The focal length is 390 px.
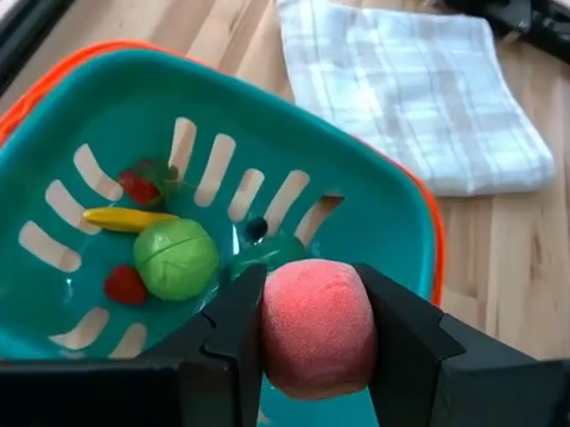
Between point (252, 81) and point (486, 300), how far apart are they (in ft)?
0.895

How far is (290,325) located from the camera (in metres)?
0.081

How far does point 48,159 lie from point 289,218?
153 mm

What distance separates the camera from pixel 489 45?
404 millimetres

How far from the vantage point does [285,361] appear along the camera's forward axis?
0.080 m

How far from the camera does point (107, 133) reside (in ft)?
0.739

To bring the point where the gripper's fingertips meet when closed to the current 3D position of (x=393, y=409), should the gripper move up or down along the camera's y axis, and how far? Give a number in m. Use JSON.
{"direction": "down", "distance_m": 0.019}

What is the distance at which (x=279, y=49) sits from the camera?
1.159ft

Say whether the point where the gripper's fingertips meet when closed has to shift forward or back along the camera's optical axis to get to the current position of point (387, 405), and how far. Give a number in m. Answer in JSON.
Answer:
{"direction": "back", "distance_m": 0.031}

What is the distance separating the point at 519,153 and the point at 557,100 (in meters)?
0.151

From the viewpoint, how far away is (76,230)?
0.773 feet

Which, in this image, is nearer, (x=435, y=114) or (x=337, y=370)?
(x=337, y=370)

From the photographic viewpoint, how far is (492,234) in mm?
350

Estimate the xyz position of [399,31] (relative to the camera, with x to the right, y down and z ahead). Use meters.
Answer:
(0.109, -0.174, 0.368)

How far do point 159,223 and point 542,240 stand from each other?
13.67 inches

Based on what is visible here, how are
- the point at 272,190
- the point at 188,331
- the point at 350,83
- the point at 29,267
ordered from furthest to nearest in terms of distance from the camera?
the point at 350,83 > the point at 272,190 > the point at 29,267 > the point at 188,331

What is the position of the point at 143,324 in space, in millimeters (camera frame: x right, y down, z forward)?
(-88, 69, 236)

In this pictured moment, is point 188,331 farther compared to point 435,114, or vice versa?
point 435,114

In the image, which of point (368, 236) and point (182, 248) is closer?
point (182, 248)

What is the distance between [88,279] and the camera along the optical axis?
0.767 feet

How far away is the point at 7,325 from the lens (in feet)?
0.493

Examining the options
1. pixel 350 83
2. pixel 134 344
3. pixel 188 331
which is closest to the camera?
pixel 188 331

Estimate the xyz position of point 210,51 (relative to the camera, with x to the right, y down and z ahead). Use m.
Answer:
(-0.064, -0.139, 0.330)

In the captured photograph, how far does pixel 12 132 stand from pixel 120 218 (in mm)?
78

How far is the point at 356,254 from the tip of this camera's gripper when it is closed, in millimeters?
156

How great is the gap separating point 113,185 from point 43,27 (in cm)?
15.1

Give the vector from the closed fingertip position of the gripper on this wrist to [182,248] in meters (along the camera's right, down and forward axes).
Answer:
(-0.068, 0.000, 0.111)
